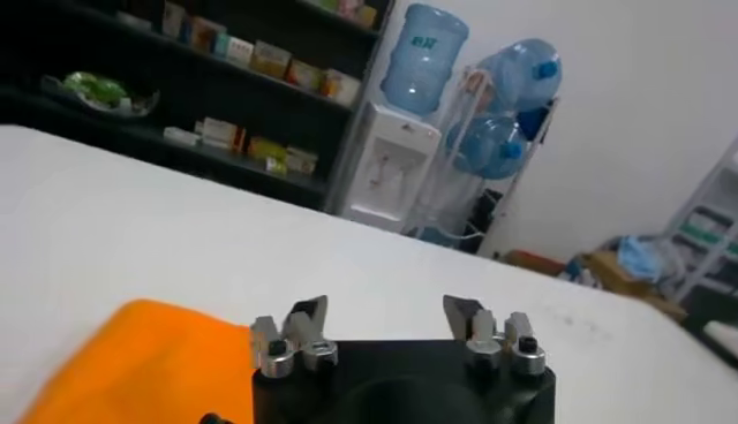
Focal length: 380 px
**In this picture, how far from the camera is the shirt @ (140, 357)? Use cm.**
~26.3 centimetres

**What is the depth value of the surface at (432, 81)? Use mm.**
~1531 millimetres

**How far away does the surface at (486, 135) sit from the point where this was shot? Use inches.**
~63.1 inches

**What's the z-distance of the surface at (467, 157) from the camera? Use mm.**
~1652 millimetres

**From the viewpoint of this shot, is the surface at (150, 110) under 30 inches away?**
no

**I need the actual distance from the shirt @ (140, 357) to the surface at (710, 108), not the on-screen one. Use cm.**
~274.1 centimetres

